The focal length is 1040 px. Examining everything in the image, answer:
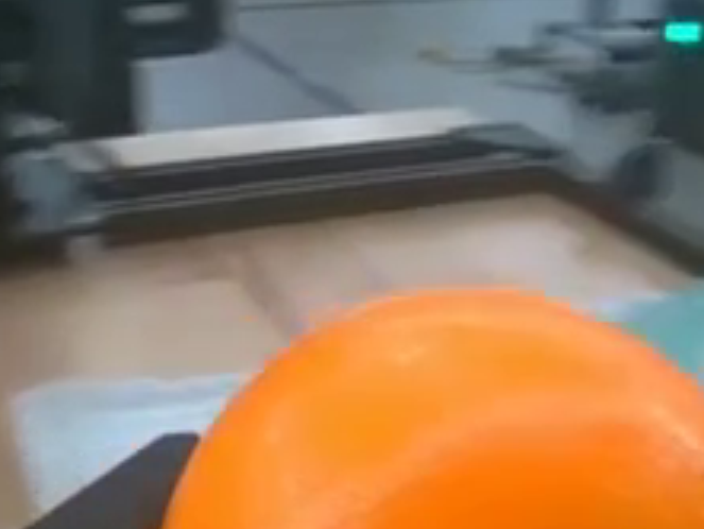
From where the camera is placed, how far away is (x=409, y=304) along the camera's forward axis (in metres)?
0.083

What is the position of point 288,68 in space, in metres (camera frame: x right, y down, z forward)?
(-0.241, -0.728, 3.888)

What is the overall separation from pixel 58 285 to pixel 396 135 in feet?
0.960

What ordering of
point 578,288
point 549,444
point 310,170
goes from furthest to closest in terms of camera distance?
1. point 310,170
2. point 578,288
3. point 549,444

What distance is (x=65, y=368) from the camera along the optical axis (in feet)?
1.494

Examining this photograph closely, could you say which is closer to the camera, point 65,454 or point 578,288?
point 65,454

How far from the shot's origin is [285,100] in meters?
3.601

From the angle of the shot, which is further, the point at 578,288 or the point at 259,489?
the point at 578,288

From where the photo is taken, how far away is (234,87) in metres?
3.678

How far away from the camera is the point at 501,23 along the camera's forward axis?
439.9 centimetres

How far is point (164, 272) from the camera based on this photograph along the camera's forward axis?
54.9 centimetres

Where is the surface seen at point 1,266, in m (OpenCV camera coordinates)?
(-0.186, 0.001, 0.543)

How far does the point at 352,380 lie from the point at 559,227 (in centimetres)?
57.2

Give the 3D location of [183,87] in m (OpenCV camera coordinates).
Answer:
(-0.598, -0.620, 3.663)

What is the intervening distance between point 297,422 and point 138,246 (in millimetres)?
517

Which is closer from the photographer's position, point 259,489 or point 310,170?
point 259,489

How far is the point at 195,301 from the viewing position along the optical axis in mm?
520

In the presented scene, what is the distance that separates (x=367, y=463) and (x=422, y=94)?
12.152ft

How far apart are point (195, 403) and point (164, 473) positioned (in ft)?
1.101

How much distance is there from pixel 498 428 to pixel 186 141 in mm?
652

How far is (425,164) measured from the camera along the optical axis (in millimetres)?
677

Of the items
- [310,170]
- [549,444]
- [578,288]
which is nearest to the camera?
[549,444]

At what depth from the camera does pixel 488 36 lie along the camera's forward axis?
167.30 inches
